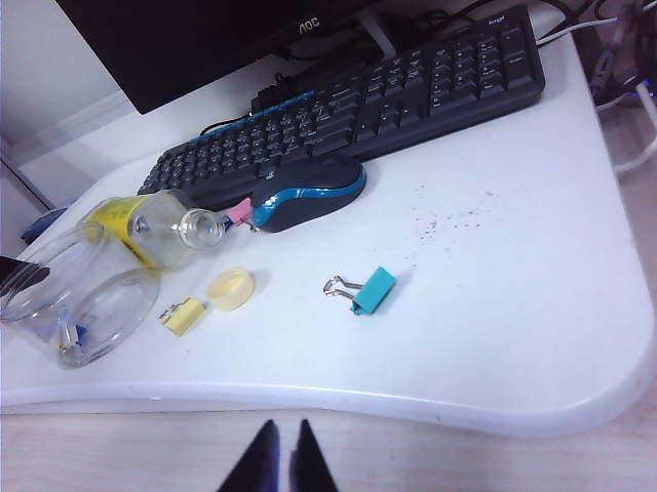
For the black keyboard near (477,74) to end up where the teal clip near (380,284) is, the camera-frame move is 8.6 cm left, 15.2 cm down and 11.2 cm back.
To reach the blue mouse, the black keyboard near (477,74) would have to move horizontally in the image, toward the left.
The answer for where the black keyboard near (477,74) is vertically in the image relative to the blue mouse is up.
